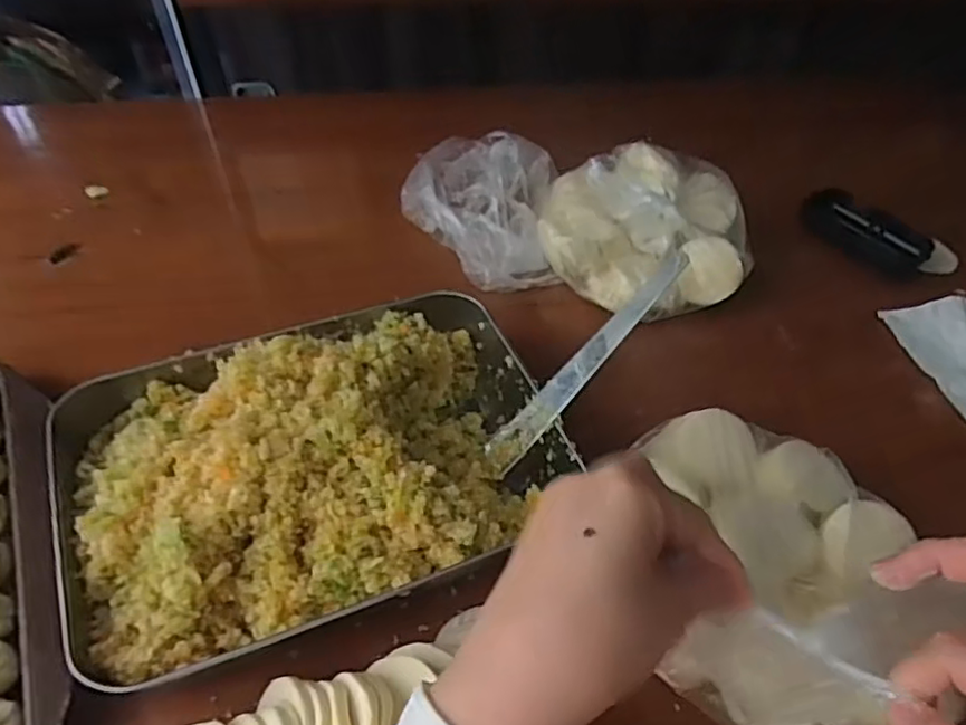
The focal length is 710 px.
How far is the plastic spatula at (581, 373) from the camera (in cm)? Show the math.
Edge pixels: (687, 262), (490, 466)
True span ≈ 16.0 cm
Apparent span = √((687 - 490)² + (466 - 262)²) = 284 px
Distance = focal length × true span / apparent span = 710 × 16.0 / 284 = 40.0 cm
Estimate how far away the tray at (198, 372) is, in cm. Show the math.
Edge pixels: (62, 650), (582, 456)
True span ≈ 30.1 cm
Apparent span = √((582 - 62)² + (650 - 456)²) = 555 px
Distance = focal length × true span / apparent span = 710 × 30.1 / 555 = 38.5 cm
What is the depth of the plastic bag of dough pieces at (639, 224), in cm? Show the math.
Edge pixels: (537, 230), (747, 230)
True span ≈ 16.1 cm
Apparent span = 747 - 537 = 210 px
Distance = focal length × true span / apparent span = 710 × 16.1 / 210 = 54.4 cm
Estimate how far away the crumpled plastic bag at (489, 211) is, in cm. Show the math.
Edge pixels: (495, 131), (495, 292)
True span ≈ 12.9 cm
Apparent span = 292 - 131 = 161 px
Distance = focal length × true span / apparent span = 710 × 12.9 / 161 = 56.9 cm
